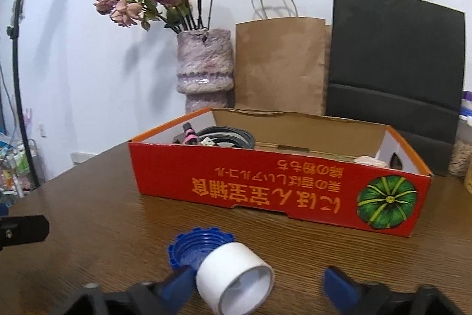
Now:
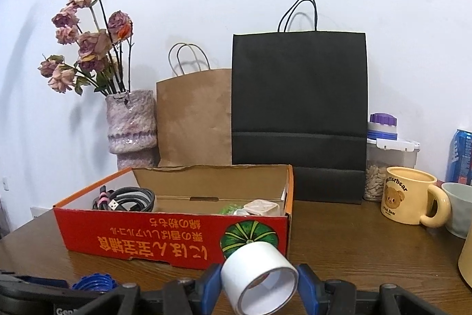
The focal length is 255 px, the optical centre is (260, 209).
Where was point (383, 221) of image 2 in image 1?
[466, 197]
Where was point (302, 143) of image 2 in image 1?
[400, 106]
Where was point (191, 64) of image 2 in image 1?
[275, 10]
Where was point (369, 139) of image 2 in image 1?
[461, 114]
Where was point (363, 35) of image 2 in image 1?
[462, 14]
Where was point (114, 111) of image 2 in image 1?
[188, 48]
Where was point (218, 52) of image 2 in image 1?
[305, 0]
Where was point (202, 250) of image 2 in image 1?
[335, 202]
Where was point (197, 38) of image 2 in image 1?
out of view
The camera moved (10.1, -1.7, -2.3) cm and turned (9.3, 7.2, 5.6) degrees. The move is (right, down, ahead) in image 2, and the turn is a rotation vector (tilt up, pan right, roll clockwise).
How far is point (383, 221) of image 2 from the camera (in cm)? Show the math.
Match in image 1: (466, 197)
Lens distortion: too large to triangulate
Depth by eye ≈ 38.3 cm
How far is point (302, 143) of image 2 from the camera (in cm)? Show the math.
Match in image 1: (400, 106)
Lens distortion: too large to triangulate
Depth by eye ≈ 44.2 cm
